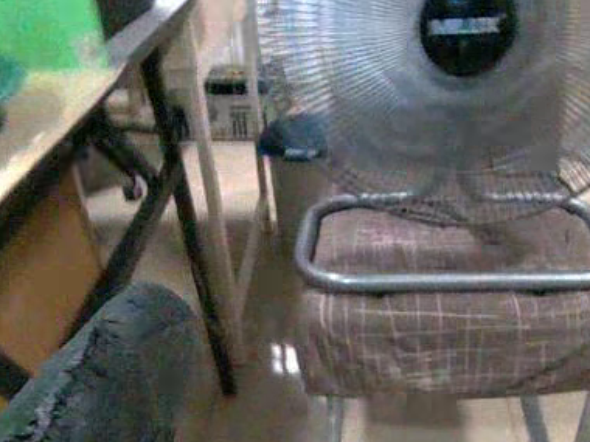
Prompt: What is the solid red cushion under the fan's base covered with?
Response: It isn't solid red; it's brownish with pale checked lines.

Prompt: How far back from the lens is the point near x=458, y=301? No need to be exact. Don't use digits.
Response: Sixty-nine centimetres

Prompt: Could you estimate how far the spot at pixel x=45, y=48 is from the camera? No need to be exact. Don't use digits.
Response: Fifty-six centimetres

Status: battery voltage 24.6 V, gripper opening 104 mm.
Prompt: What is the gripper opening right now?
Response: The gripper opening is 104 mm.

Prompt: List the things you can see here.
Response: Fan, metal tube base, checked cushioned seat, table, green object, dark fabric-like shape, floor.

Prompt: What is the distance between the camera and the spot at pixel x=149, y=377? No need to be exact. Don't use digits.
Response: Eight centimetres

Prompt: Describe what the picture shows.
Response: A metal fan with a tubular base rests on a checked cushioned seat beside a table, with a dark, worn-looking shape in the lower left corner.

